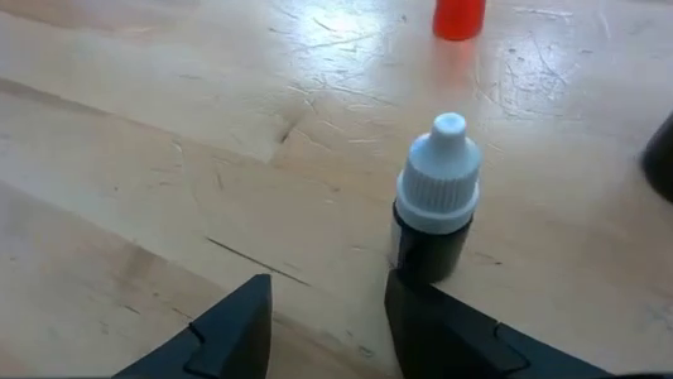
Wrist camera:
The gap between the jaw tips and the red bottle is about four inches.
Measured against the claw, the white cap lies right.
